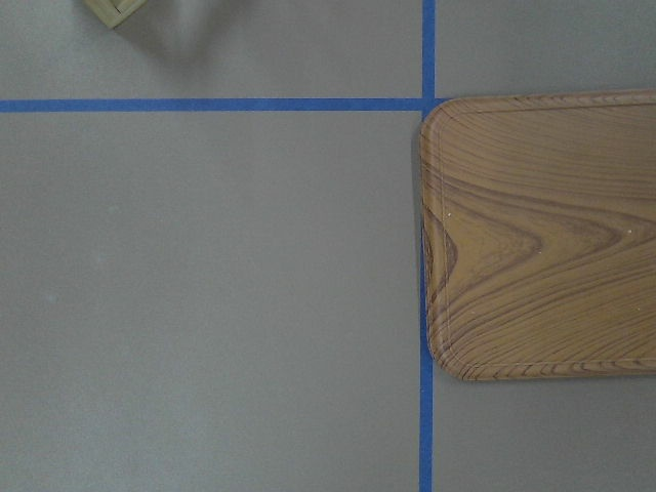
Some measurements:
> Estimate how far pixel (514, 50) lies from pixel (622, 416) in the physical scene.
299mm
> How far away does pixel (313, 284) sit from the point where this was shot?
380mm
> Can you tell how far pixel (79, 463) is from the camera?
386mm
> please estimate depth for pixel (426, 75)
378mm
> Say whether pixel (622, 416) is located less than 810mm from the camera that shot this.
yep
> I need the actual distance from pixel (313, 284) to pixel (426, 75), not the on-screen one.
189mm
